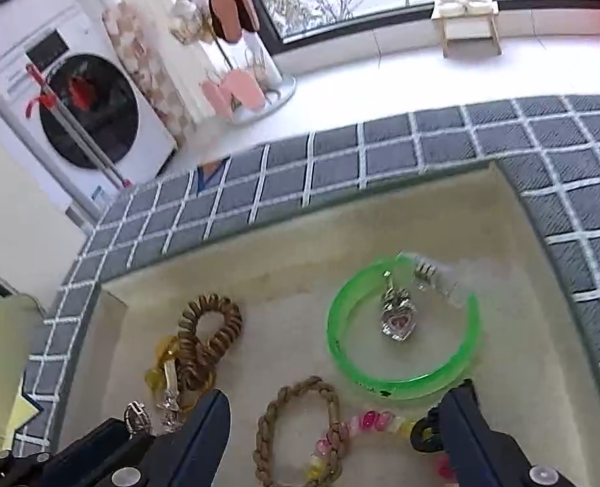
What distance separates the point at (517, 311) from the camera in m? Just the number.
0.173
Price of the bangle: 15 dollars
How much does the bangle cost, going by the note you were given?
15 dollars
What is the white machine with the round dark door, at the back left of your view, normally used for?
Doing laundry
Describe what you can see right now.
A shallow tray holding a green bangle, hair ties, a beaded string and other small accessories sits on a checked cloth, with a white front-loading machine and a window in the background.
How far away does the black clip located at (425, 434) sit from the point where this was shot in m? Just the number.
0.142
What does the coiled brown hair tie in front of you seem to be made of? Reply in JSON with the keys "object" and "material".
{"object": "coiled brown hair tie", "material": "plastic"}
